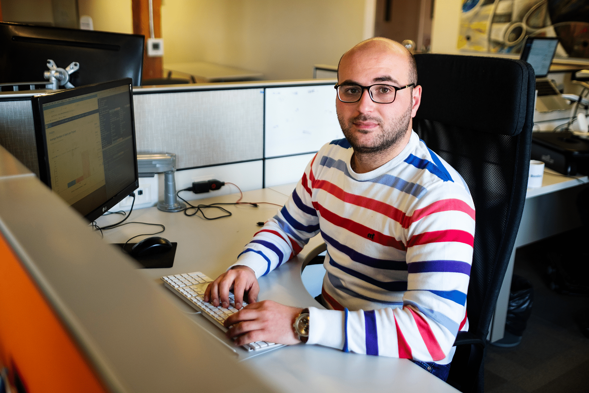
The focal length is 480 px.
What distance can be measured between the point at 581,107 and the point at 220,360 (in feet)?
10.6

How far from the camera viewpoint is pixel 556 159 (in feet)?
7.16

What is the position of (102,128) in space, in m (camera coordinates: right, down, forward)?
(-0.49, -0.17, 1.24)

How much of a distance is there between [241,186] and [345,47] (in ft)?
7.90

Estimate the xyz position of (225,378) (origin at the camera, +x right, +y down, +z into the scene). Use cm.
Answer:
(-3, 9, 24)

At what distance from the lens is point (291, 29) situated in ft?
14.9

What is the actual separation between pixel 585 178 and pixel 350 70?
5.13ft

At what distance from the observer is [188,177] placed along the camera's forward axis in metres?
1.83

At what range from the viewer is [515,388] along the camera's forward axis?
1.83 meters

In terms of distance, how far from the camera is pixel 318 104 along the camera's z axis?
6.91ft

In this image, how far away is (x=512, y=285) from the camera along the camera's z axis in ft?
7.04

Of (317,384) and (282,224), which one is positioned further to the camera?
(282,224)

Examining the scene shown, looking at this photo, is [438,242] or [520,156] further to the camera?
[520,156]

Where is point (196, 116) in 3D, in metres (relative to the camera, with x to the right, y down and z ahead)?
(-0.36, -0.30, 1.80)

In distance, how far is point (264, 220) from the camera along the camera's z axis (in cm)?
163

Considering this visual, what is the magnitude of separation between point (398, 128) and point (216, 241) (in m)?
0.66

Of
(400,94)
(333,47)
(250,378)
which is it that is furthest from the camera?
(333,47)

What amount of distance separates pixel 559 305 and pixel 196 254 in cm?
200

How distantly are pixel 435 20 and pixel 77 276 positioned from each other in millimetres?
4385

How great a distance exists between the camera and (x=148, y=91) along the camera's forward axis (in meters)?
1.68

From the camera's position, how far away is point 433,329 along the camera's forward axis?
34.0 inches

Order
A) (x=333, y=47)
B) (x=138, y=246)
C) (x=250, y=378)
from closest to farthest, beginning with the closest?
1. (x=250, y=378)
2. (x=138, y=246)
3. (x=333, y=47)

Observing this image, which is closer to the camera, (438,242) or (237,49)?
(438,242)
